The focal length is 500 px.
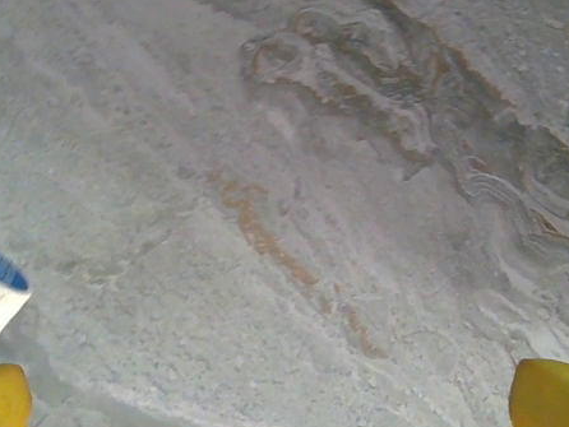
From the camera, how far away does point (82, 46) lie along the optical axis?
0.200 metres

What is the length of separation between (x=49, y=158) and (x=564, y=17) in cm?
26.4

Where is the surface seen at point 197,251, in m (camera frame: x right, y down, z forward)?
(-0.039, 0.017, 0.222)

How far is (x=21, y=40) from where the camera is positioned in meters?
0.194

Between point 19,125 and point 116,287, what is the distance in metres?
0.078

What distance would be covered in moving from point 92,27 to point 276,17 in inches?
3.12

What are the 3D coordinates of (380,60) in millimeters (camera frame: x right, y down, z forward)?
(45, -73, 238)

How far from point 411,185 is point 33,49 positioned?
180 millimetres

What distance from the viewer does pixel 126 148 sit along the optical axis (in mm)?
209

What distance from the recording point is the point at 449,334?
0.862 ft

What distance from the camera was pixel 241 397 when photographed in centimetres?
23.4

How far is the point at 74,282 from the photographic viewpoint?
209 millimetres

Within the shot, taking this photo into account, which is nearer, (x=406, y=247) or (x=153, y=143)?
(x=153, y=143)

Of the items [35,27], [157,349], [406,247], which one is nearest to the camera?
[35,27]

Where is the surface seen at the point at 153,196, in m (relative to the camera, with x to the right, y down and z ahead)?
(-0.057, -0.007, 0.214)

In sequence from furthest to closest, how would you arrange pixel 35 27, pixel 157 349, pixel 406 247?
pixel 406 247
pixel 157 349
pixel 35 27

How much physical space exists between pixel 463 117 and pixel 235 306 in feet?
0.479

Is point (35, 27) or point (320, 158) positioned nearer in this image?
point (35, 27)

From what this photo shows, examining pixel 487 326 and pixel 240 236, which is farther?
pixel 487 326

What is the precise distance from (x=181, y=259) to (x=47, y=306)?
0.194 feet

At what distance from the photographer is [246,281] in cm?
23.0

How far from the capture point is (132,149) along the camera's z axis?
21.0cm

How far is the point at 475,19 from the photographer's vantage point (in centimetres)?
25.0
